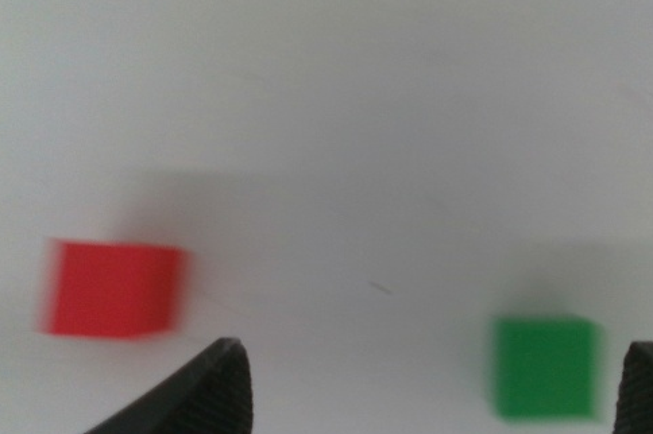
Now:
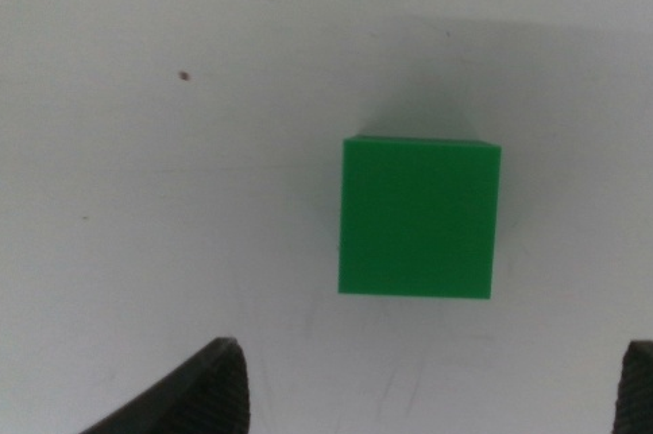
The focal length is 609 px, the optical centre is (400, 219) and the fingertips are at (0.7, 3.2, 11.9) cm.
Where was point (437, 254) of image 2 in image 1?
[555, 387]
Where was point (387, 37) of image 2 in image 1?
[512, 255]
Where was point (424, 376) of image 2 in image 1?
out of view
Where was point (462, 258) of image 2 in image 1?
[570, 389]
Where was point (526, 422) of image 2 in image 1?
out of view
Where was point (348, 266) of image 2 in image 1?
[504, 399]
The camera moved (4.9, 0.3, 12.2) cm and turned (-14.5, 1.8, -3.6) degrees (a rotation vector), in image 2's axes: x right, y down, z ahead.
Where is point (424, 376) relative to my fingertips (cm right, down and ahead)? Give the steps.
Match in image 1: out of view, so can't triangulate
Depth ≈ 25.5 cm
Right of the camera = (x - centre x) · depth / focal length = (424 - 400) · 25.5 / 609 = 1.0 cm
Down from the camera = (y - centre y) · depth / focal length = (376 - 219) · 25.5 / 609 = 6.6 cm
Offset = (right, down, depth) - fingertips = (1.0, 6.6, 25.5) - (0.7, 3.2, 11.9) = (0.3, 3.4, 13.6) cm
Between the fingers? no
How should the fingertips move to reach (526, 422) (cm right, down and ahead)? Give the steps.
Match in image 1: out of view, so can't triangulate
Depth ≈ 25.9 cm
Right of the camera = (x - centre x) · depth / focal length = (526 - 400) · 25.9 / 609 = 5.4 cm
Down from the camera = (y - centre y) · depth / focal length = (422 - 219) · 25.9 / 609 = 8.6 cm
Offset = (right, down, depth) - fingertips = (5.4, 8.6, 25.9) - (0.7, 3.2, 11.9) = (4.7, 5.4, 14.0) cm
Between the fingers? no
